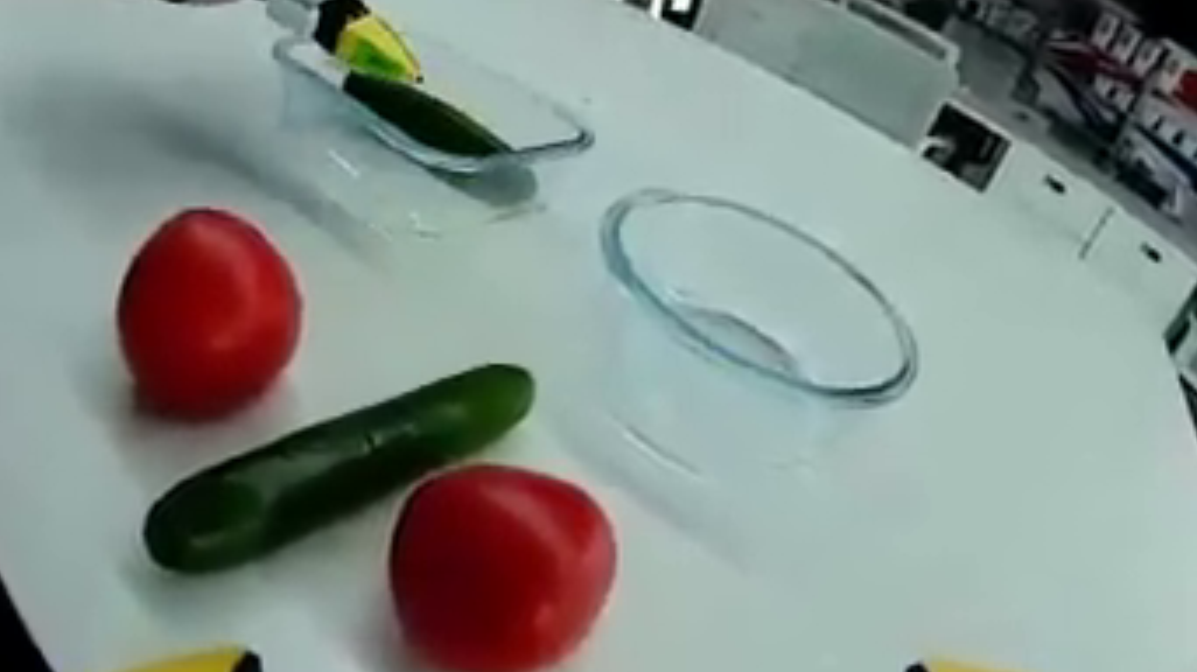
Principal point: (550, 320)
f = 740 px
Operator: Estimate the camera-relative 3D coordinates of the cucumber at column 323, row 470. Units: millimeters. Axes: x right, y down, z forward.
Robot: (-86, 50, 218)
